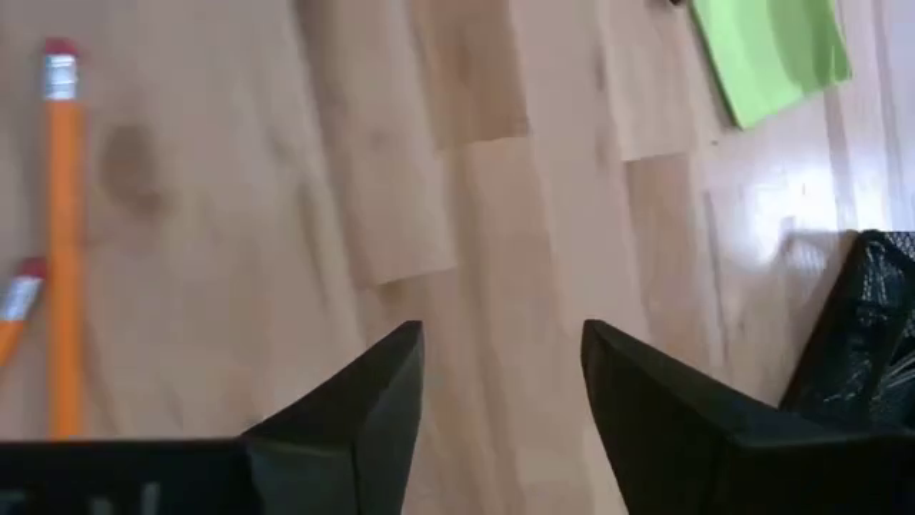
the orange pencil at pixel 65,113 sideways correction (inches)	left: 5.6
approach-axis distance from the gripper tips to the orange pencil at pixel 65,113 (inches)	2.4
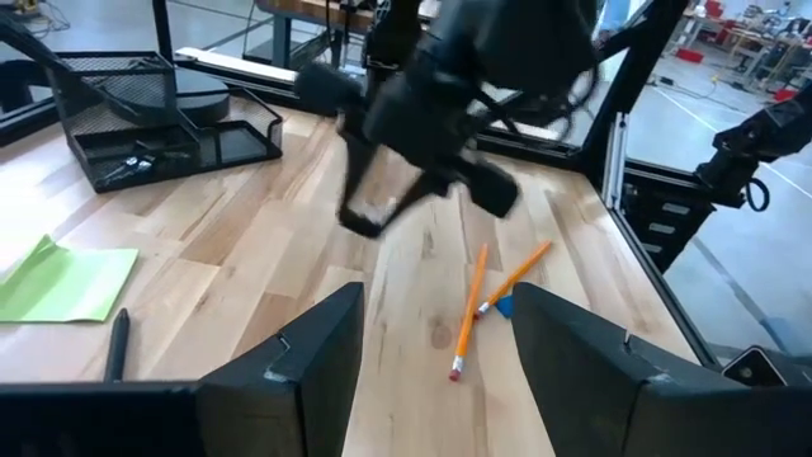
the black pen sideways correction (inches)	left: 8.1
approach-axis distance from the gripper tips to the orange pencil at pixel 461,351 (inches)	7.3
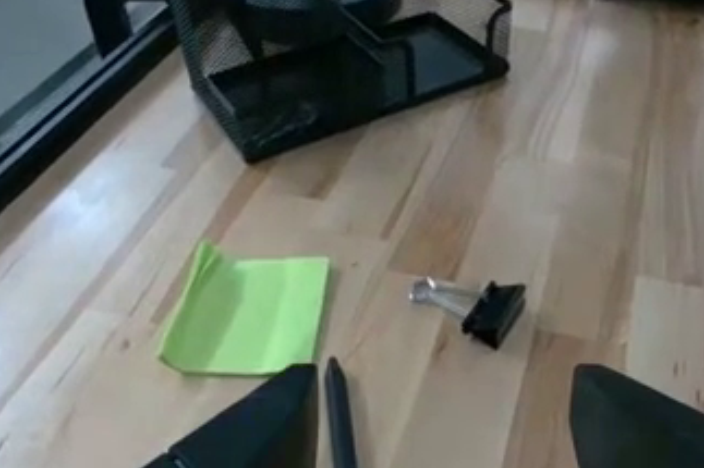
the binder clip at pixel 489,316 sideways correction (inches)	right: 1.4
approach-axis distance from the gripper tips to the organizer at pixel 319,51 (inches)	16.5
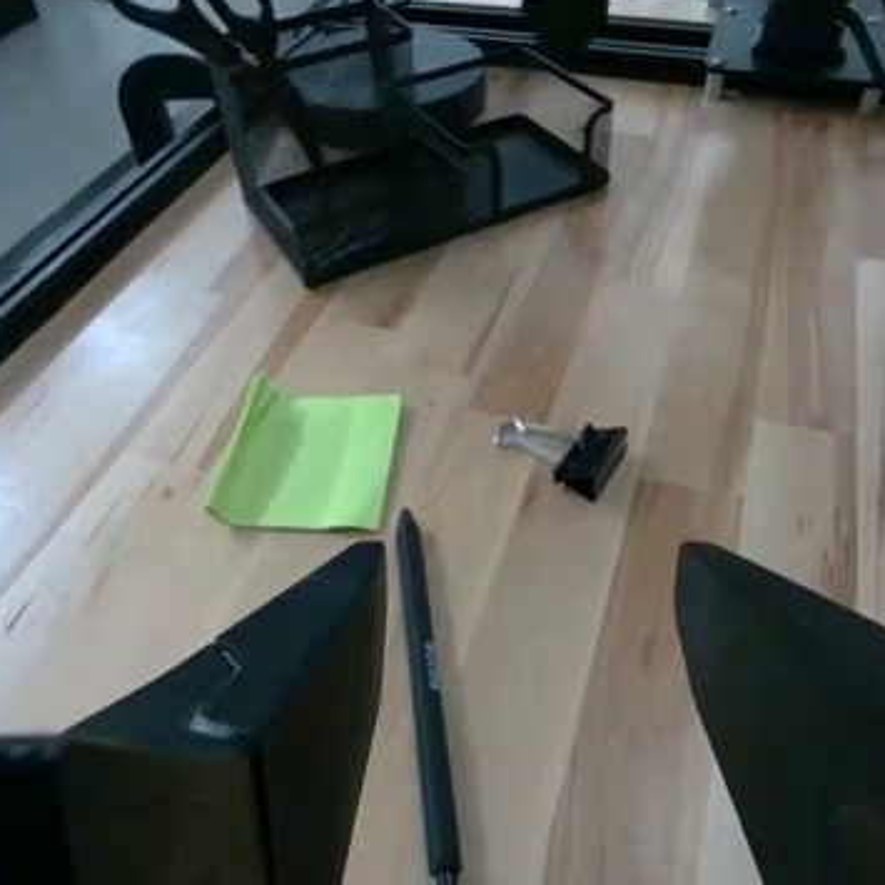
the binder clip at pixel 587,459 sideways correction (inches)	right: 1.4
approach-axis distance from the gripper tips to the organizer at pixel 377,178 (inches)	16.1
